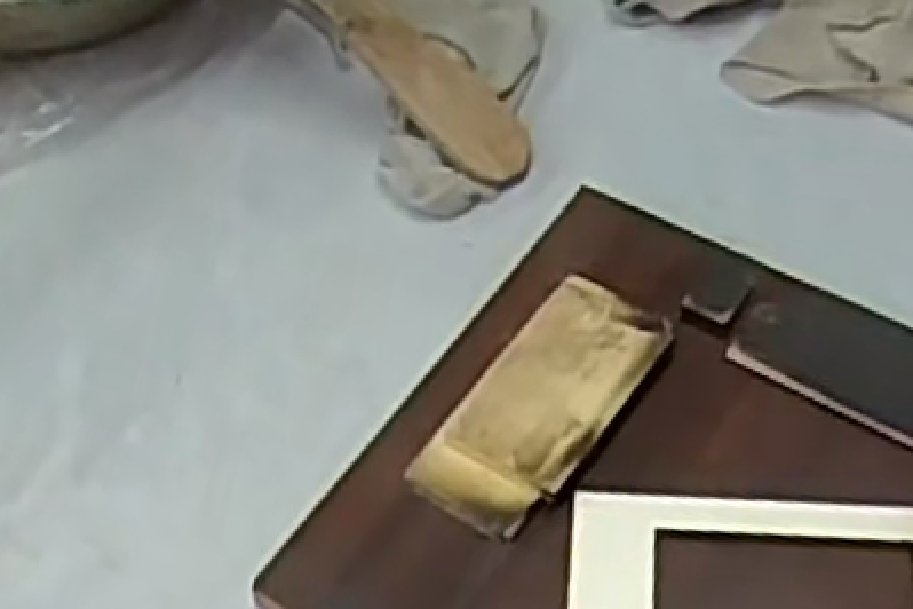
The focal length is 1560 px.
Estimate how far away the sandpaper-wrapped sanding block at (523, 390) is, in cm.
38.1
